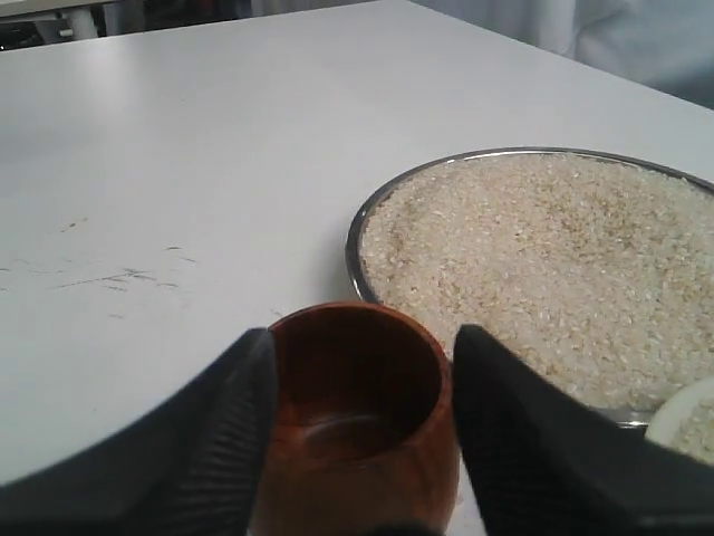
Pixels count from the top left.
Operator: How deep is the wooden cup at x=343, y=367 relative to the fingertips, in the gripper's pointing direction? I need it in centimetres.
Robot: Approx. 8 centimetres.
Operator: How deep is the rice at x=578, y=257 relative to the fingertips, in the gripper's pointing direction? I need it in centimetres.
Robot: Approx. 18 centimetres.
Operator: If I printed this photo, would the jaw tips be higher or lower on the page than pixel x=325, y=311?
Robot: The jaw tips are lower in the photo.
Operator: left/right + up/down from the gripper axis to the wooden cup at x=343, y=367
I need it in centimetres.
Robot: 1 centimetre to the left, then 4 centimetres down.
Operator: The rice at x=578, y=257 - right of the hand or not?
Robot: Yep
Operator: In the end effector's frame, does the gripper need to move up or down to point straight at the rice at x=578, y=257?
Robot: You'd move down.
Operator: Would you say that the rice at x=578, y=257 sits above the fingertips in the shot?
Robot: Yep.
